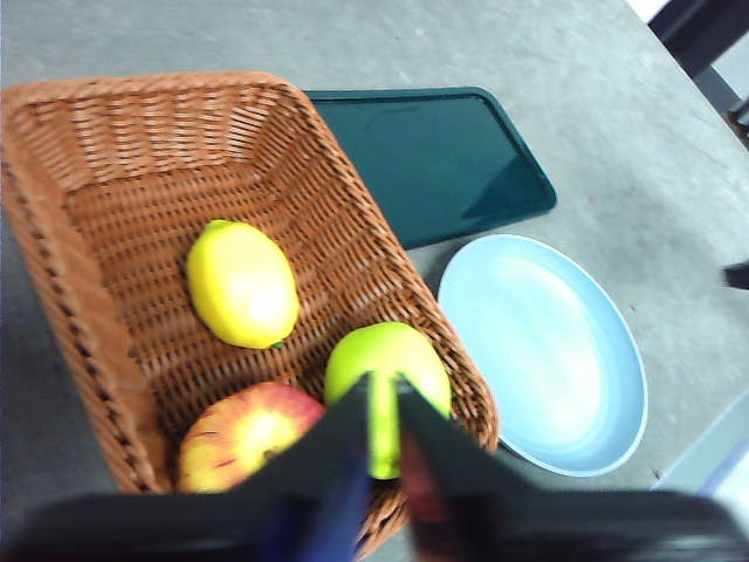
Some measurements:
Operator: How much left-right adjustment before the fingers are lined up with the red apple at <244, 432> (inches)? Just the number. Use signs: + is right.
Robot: -2.4
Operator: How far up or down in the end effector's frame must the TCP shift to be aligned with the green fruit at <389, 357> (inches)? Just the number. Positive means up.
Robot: -2.5
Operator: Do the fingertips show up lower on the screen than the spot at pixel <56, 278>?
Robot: yes
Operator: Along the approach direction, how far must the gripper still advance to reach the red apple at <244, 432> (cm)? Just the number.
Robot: 7.7
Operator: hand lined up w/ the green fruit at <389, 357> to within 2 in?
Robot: no
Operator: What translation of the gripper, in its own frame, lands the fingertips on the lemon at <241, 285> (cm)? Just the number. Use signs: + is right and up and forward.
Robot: -7.5, -2.8, 14.7
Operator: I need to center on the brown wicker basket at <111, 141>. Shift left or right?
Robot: left
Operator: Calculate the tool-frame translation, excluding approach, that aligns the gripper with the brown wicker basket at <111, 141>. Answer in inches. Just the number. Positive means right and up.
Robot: -6.5, 1.5
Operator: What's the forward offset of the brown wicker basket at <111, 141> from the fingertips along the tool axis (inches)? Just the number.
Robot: 8.6
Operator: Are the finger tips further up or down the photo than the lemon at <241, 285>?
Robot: down
